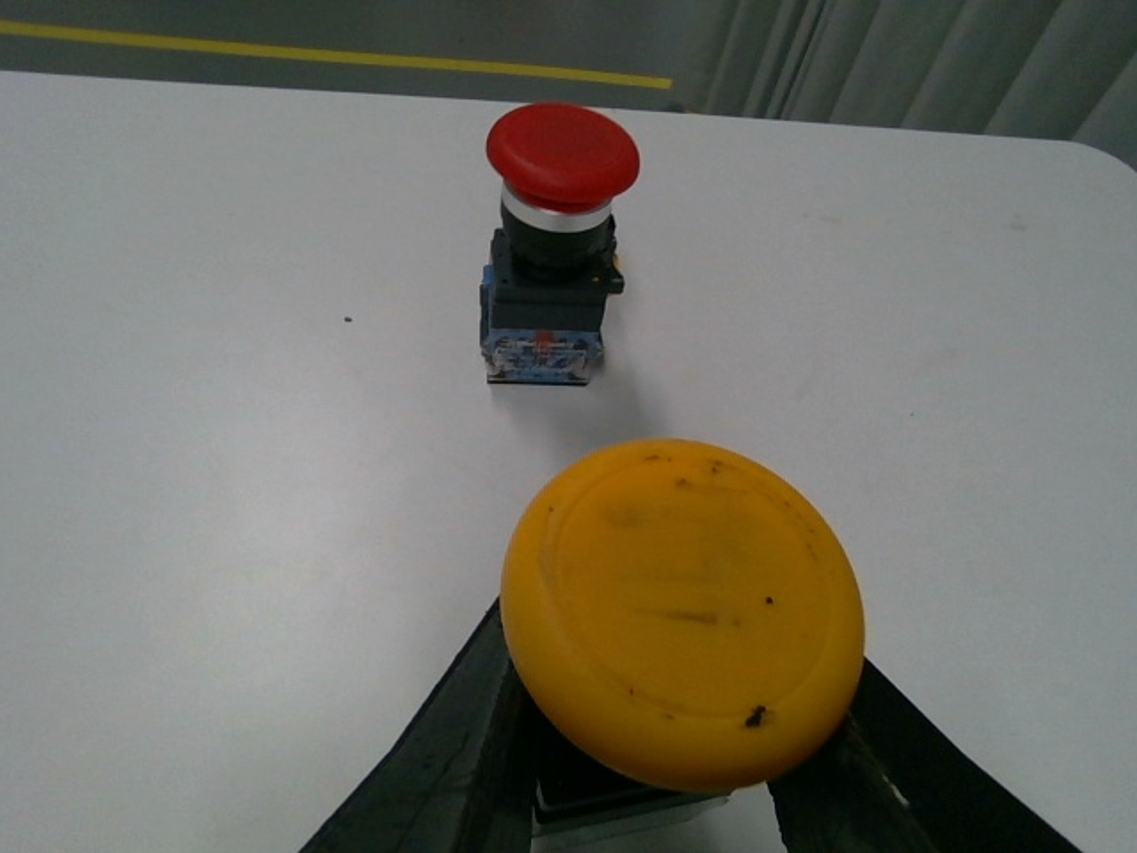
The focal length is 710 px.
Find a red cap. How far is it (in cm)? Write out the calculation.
Pixel: (565, 159)
Edge pixels: (489, 158), (638, 158)
Size in the image = 638 - 489 = 149 px
Real size ≈ 3.6 cm
Depth = focal length × real size / size in the image = 710 × 3.6 / 149 = 17.2 cm
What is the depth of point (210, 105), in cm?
28.3
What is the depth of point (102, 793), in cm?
13.9
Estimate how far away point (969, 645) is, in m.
0.187
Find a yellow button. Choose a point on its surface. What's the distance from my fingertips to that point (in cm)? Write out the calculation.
Where the fingertips would meet: at (625, 594), depth ≈ 10.0 cm
Yellow button: at (681, 599), depth ≈ 6.8 cm
Ahead = object depth - fingertip depth = 6.8 - 10.0 = -3.2 cm
Right of the fingertips ≈ 0.3 cm
Down from the fingertips ≈ -0.7 cm
Distance = √(ahead² + right² + down²) = √((-3.2)² + 0.3² + (-0.7)²) = 3.3 cm
